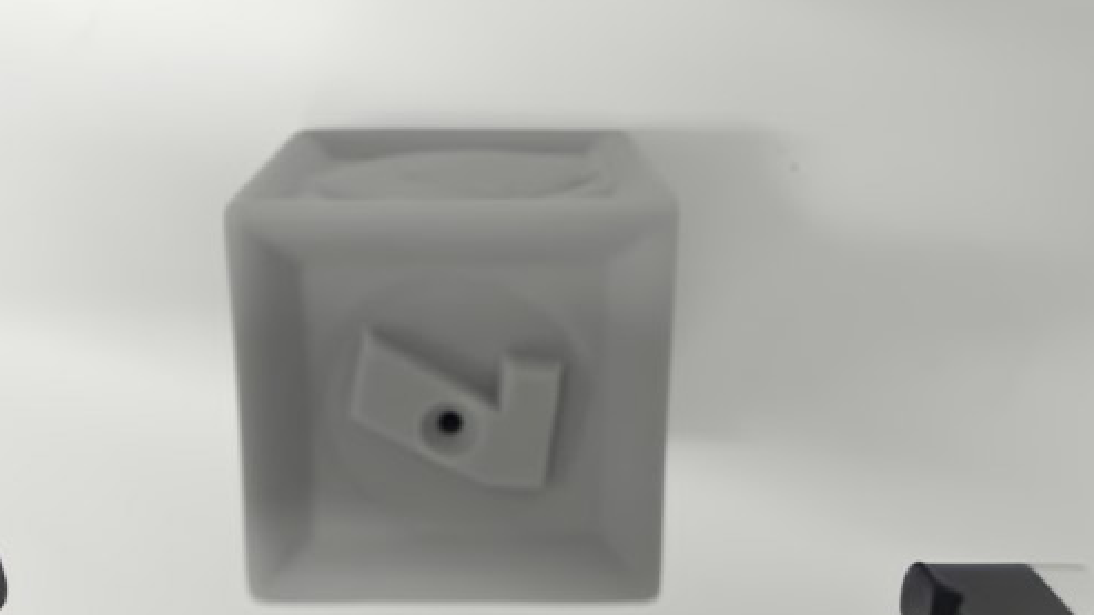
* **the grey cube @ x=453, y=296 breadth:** 54 millimetres
